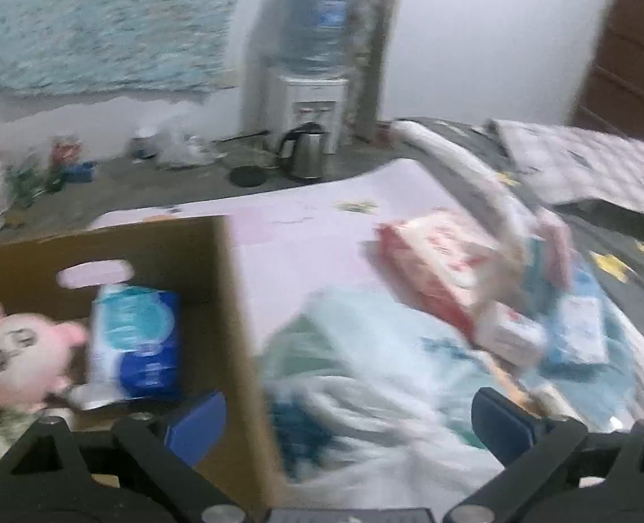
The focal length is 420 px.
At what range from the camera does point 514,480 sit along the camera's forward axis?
0.063 meters

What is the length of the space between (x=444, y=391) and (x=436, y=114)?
214.3 centimetres

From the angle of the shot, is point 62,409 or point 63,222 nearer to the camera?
point 62,409

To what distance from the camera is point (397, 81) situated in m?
1.945

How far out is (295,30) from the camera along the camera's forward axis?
1.488 m

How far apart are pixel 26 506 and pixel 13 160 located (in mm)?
1875

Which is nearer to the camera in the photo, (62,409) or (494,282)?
(62,409)

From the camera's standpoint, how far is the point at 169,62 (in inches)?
59.15

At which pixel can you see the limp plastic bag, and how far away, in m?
(373, 418), 0.267 m

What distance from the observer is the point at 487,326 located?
0.407m

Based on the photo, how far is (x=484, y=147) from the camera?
0.784 m

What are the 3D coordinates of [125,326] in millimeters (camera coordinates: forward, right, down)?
(354, -182, 57)

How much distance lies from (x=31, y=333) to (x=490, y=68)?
95.75 inches

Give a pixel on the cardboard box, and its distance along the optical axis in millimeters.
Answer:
(238,305), 305 millimeters

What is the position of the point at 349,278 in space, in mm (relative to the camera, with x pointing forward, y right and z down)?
(518, 34, 20)

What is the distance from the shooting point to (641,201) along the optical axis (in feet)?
2.123

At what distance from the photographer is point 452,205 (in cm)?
63.9

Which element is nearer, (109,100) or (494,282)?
(494,282)

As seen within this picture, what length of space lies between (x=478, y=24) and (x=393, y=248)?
1.966m
